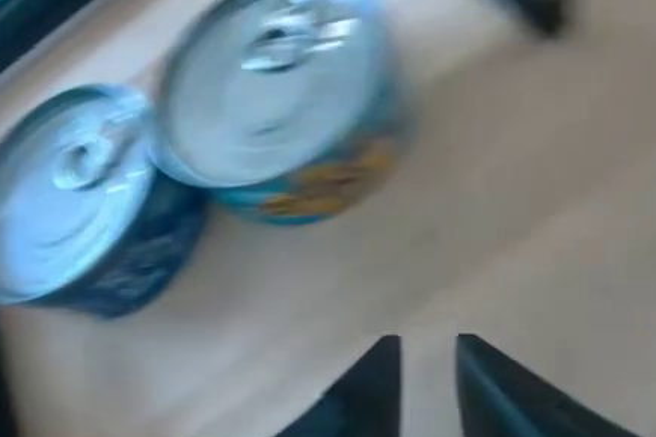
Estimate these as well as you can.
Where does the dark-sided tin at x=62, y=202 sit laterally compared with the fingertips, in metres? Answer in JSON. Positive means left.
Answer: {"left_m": 0.124}
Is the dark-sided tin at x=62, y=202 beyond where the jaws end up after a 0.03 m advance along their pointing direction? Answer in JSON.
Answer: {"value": true}
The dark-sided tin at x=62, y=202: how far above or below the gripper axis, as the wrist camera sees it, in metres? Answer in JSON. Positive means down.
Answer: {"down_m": -0.021}
